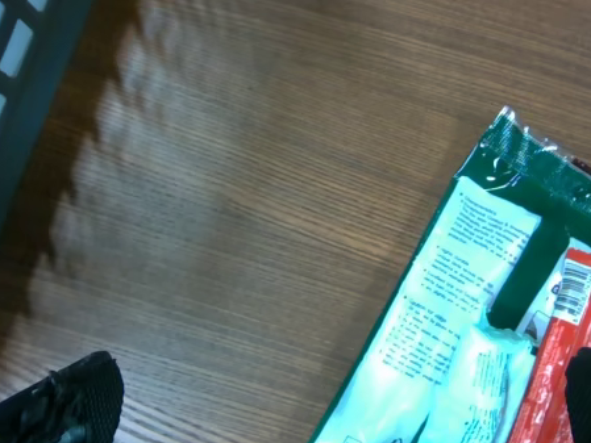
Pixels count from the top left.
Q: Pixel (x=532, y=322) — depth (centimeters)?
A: Depth: 22.5cm.
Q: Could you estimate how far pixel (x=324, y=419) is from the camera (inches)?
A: I'd estimate 9.2in.
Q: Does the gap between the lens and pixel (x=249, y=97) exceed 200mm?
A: Yes.
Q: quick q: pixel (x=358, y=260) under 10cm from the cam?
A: No.
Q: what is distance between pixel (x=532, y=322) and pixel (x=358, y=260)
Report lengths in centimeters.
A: Estimated: 10.4cm.
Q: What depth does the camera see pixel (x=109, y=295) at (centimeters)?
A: 26.3cm.
